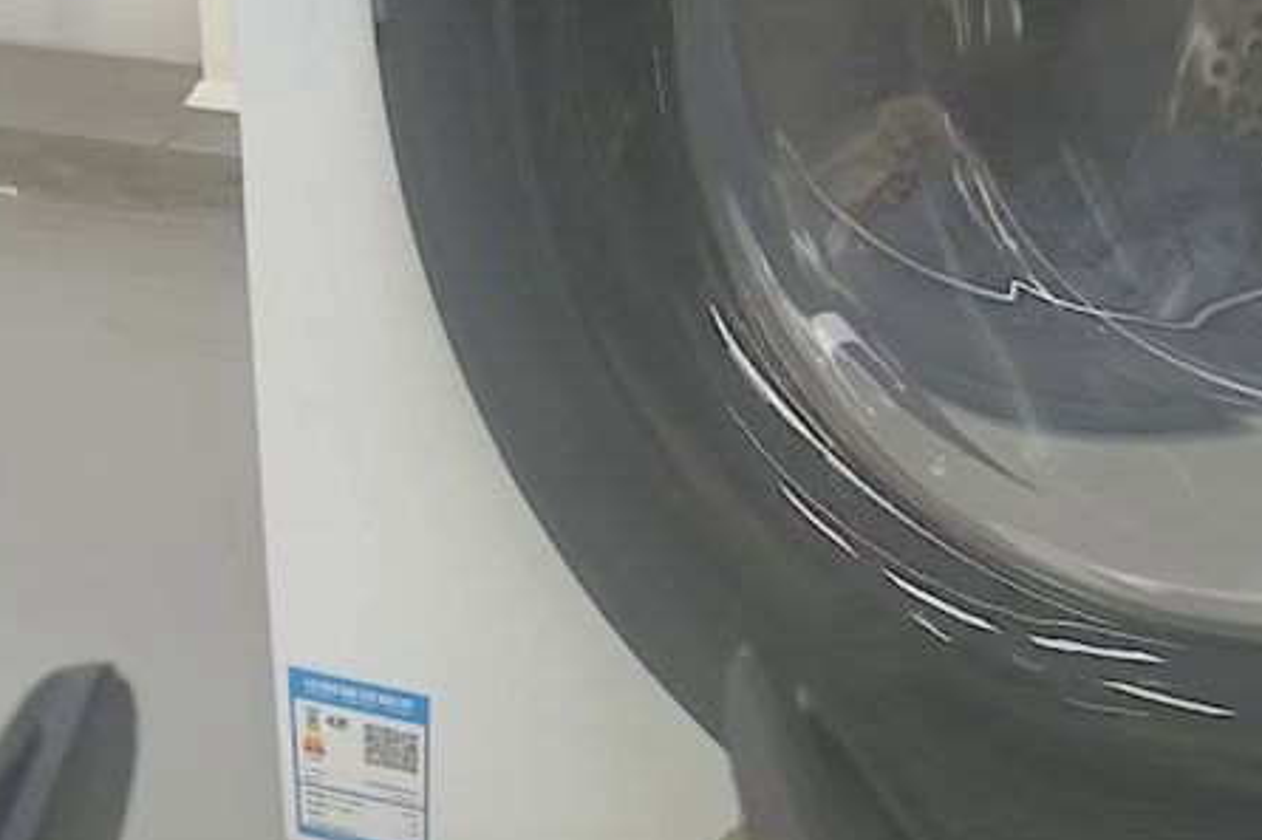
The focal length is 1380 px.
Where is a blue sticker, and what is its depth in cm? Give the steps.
Pixel: (357, 765)
Edges: (290, 763), (431, 763)
Apparent size = 431 - 290 = 141 px
True size ≈ 7.0 cm
Depth = focal length · true size / apparent size = 1380 · 7.0 / 141 = 68.5 cm
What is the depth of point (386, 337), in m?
0.516
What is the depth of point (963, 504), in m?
0.489
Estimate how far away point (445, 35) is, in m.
0.416
